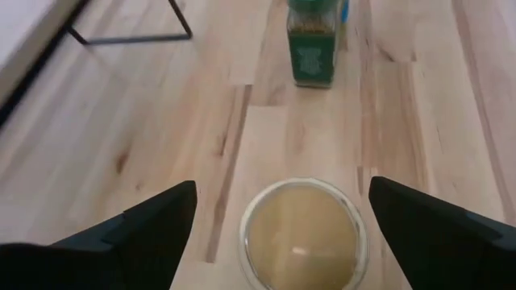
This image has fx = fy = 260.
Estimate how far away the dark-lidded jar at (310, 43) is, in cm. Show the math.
Real size ≈ 4.2 cm
Edge pixels: (289, 43), (337, 43)
Size in pixels = 337 − 289 = 48 px
Distance from the camera = focal length × real size ÷ size in pixels = 260 × 4.2 ÷ 48 = 22.8 cm
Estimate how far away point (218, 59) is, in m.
0.342
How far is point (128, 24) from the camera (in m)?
0.425
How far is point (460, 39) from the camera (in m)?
0.279
